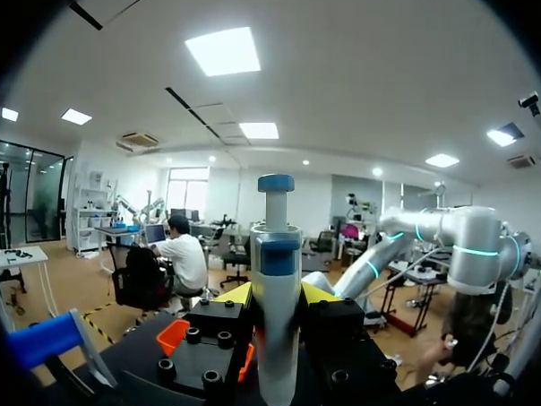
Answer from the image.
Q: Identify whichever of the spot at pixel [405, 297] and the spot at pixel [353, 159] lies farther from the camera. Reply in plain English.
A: The spot at pixel [353, 159] is the more distant one.
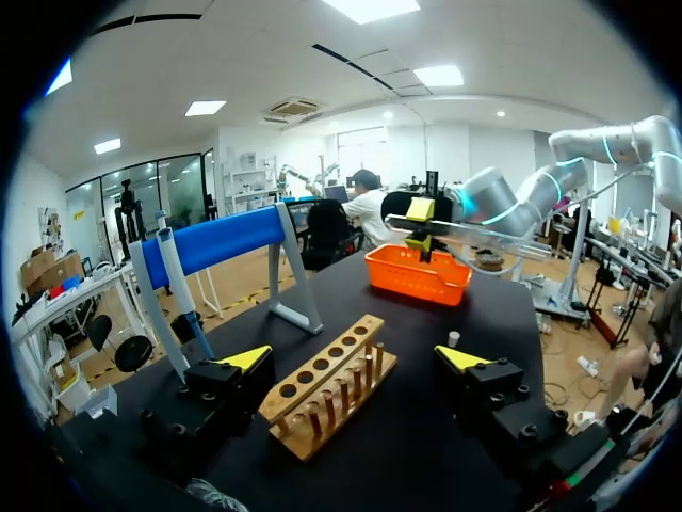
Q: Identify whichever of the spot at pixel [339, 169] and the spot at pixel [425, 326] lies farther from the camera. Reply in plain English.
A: The spot at pixel [339, 169] is the more distant one.
